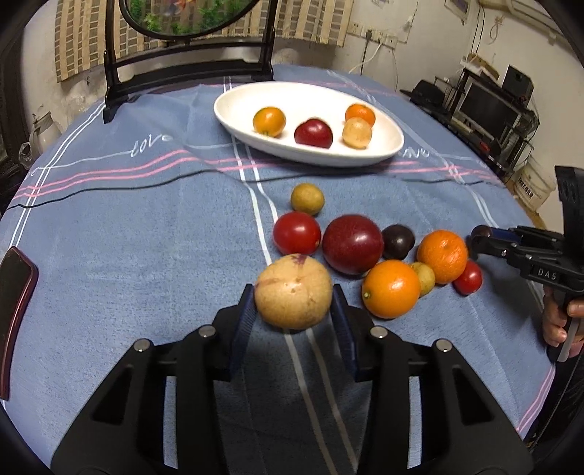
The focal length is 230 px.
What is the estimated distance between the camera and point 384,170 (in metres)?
0.252

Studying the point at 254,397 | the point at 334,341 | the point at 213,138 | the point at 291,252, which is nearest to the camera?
the point at 254,397

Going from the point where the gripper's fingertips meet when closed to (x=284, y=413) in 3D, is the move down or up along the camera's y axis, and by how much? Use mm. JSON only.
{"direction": "down", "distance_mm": 61}

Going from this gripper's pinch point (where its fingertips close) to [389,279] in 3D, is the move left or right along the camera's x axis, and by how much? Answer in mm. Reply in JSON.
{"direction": "right", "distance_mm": 57}

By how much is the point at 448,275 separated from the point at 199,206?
20.6cm

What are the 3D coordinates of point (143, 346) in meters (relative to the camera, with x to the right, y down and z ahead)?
(-0.056, 0.043, 0.062)

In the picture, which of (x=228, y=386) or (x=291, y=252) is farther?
(x=291, y=252)

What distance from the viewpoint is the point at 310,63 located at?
0.930m

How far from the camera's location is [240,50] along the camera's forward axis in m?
0.796

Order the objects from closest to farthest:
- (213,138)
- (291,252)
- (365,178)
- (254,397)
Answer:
(254,397) → (291,252) → (365,178) → (213,138)

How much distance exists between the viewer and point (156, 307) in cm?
11.6

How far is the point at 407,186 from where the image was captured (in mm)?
229

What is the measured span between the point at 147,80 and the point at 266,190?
0.410 meters

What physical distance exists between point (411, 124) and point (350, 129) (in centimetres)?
24.2

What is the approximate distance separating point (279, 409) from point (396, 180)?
239 millimetres

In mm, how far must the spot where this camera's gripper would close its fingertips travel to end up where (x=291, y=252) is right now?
26

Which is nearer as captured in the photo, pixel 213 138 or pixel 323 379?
pixel 323 379

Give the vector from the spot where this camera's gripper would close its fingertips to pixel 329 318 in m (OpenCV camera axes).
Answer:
(0.024, 0.019, 0.000)

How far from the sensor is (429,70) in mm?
1008

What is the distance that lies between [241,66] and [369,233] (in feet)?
1.496

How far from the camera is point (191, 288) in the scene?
12.9 cm

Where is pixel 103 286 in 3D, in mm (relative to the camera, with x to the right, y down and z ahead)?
(-134, 39, 114)

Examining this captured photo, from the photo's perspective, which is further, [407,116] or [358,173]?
[407,116]

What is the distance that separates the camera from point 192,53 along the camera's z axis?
0.727 metres

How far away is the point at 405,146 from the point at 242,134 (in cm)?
25.5

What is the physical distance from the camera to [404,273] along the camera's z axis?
0.122m

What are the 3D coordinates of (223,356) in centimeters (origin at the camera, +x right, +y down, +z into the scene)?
(-2.4, 4.3, 6.6)
